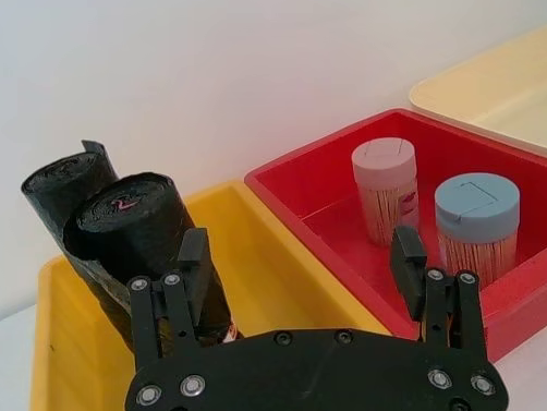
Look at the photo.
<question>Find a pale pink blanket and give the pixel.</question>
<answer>no pale pink blanket in this image</answer>
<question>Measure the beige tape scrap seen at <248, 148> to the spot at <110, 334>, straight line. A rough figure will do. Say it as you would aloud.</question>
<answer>not in this picture</answer>
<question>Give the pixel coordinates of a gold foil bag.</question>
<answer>not in view</answer>
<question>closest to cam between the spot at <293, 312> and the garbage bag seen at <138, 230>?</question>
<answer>the garbage bag seen at <138, 230></answer>
